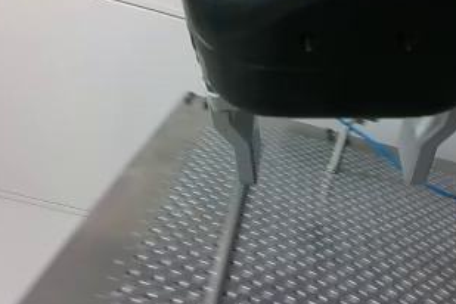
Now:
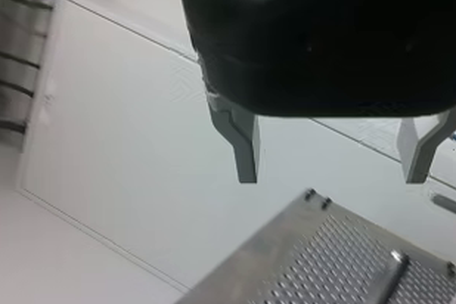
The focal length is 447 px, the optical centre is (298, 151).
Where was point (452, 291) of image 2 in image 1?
[332, 153]
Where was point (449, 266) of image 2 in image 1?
[328, 131]
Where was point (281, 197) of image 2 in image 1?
[167, 104]
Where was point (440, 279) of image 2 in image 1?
[321, 145]
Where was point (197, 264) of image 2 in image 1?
[101, 190]
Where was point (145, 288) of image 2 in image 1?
[54, 225]
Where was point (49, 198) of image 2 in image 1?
out of view
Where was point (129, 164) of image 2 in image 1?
out of view
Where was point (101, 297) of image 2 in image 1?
[9, 246]
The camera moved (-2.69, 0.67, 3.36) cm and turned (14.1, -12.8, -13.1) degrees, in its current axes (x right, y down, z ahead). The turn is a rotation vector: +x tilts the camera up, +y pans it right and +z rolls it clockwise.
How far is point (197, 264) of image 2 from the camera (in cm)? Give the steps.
In image 1: (101, 190)
Lens distortion: small
Without the rotation = (101, 190) rotated by (-14.1, 12.8, 13.1) degrees = (190, 264)
Disparity in x = 190 - 197 = -7 px, too small to triangulate
Depth by eye ≈ 138.3 cm
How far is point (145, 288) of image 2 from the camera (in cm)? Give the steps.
In image 1: (54, 225)
Lens distortion: small
Without the rotation = (54, 225) rotated by (-14.1, 12.8, 13.1) degrees = (140, 286)
Disparity in x = 140 - 145 = -5 px, too small to triangulate
Depth by eye ≈ 135.7 cm
